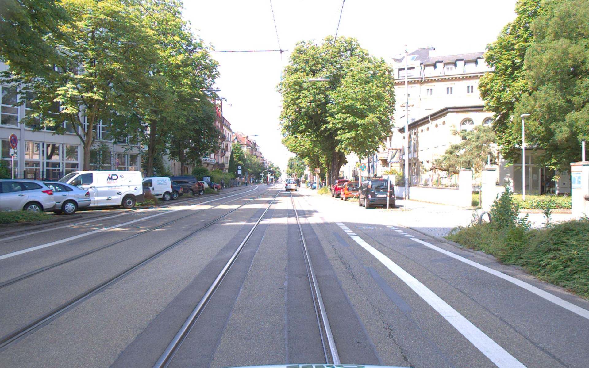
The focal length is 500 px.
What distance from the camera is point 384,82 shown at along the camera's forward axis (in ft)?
177

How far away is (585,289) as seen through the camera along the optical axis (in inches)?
287

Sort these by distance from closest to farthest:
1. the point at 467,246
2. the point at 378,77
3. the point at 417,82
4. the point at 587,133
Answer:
the point at 467,246
the point at 587,133
the point at 378,77
the point at 417,82

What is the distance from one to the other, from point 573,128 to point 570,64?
3.15m

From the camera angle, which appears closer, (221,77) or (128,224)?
(128,224)

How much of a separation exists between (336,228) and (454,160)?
27622 millimetres

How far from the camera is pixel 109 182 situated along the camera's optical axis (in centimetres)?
2604

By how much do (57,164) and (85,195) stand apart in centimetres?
2042

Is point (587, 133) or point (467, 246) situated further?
point (587, 133)

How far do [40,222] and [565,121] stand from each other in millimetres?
24877

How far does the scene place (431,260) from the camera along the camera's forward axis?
9778mm

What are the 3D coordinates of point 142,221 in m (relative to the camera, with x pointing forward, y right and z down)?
(17.87, -5.67, 1.39)

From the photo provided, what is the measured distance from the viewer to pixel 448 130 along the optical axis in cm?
4185

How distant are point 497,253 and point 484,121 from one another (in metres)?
38.6

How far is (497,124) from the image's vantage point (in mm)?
39196

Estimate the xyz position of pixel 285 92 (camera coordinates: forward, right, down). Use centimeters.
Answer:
(4973, -144, -852)

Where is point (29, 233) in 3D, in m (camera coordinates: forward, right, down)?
(14.30, -7.78, 1.43)

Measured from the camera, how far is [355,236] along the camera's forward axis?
13739mm

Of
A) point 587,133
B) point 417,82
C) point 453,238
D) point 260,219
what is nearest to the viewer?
point 453,238

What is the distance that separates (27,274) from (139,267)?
5.60 feet

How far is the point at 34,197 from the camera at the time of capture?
19.3 metres

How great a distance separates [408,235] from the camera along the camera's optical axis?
14.8 metres

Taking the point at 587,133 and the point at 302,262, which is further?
the point at 587,133
